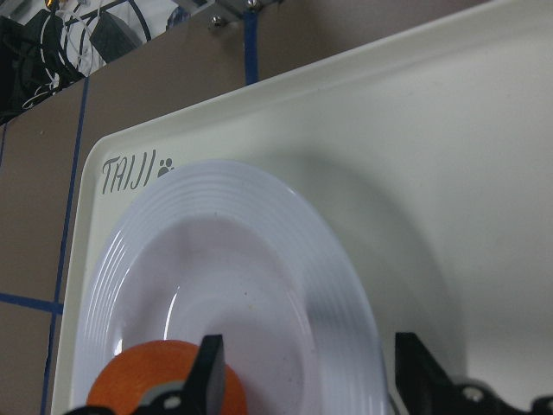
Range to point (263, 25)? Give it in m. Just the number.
0.257
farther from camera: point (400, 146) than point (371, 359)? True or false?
True.
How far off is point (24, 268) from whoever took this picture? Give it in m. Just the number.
0.437
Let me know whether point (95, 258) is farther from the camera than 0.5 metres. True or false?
False.
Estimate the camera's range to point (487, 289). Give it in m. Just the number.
0.152
